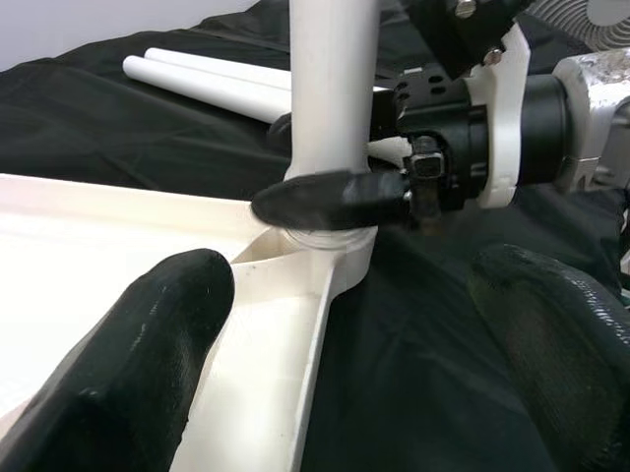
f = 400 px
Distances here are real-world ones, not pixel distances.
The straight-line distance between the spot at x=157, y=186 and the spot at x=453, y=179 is 21 cm.
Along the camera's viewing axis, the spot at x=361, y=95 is 17 cm out.
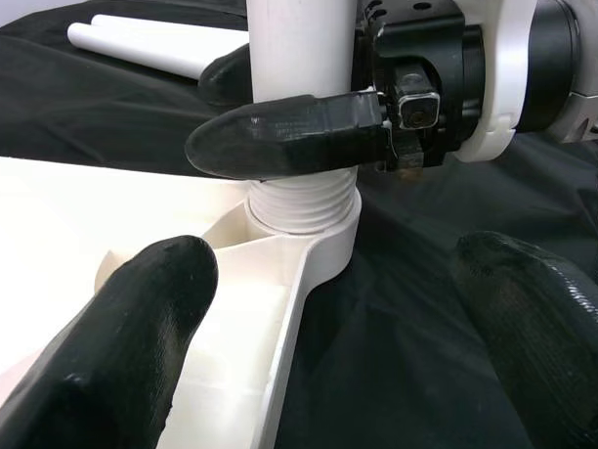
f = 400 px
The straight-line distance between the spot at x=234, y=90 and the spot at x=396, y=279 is 12 cm.
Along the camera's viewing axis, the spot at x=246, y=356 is 16 cm out.
